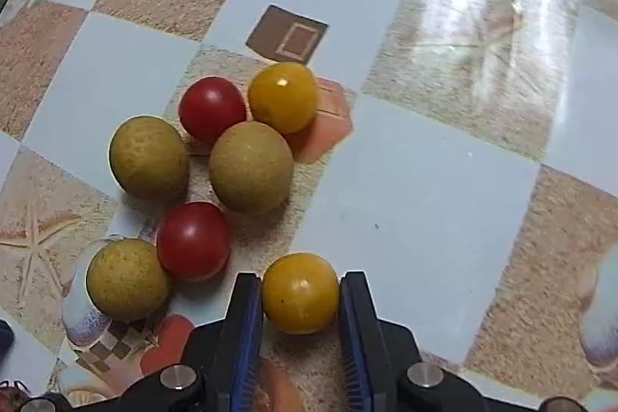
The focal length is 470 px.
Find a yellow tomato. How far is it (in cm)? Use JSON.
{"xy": [300, 293], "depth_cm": 11.4}
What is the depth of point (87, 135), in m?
0.17
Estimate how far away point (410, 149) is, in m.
0.14
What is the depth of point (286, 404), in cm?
13.0
